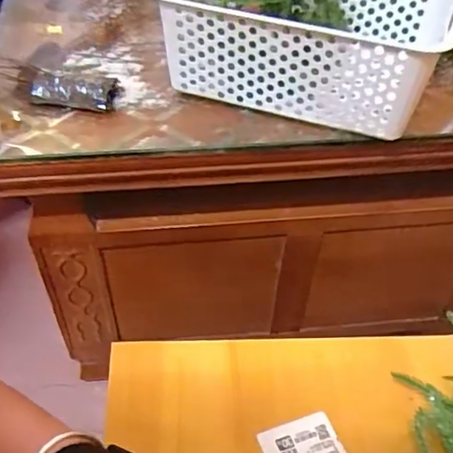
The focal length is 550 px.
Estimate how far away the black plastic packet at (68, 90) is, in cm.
62.7
